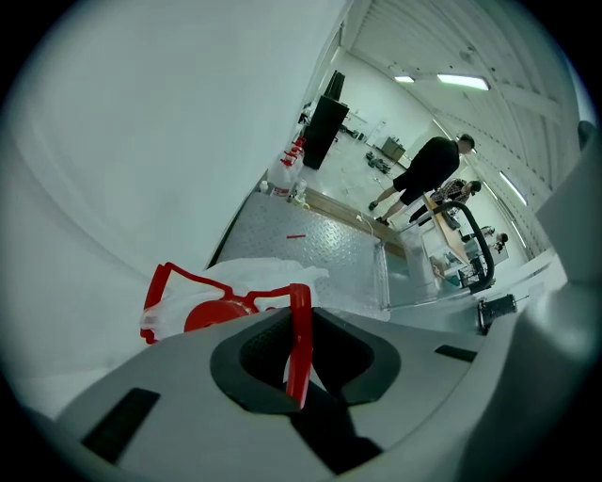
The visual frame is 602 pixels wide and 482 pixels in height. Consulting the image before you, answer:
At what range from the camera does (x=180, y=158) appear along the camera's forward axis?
0.253 metres

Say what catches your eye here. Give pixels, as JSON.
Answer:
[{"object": "red handle strap", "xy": [299, 338]}]

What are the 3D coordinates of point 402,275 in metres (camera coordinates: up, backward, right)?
(-0.426, -1.477, 1.235)

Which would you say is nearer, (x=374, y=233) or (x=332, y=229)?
(x=332, y=229)

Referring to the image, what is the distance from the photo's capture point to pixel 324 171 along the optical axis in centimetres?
231.3

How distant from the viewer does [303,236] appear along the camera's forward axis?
85.3 cm

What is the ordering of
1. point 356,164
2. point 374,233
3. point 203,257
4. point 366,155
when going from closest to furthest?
point 203,257
point 374,233
point 356,164
point 366,155

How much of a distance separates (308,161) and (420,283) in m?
2.202

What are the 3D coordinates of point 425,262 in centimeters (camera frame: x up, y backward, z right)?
(-12.6, -65.5, 72.2)

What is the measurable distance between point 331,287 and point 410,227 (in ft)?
2.184

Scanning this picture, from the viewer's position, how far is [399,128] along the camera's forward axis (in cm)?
400.9

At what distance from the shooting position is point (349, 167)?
9.329 ft

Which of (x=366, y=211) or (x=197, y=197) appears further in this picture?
(x=366, y=211)

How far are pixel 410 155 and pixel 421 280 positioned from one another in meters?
6.837

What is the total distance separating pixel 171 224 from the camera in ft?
1.022

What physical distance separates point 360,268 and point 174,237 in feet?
3.196

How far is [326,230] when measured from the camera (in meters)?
0.945

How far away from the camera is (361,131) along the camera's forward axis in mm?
4524
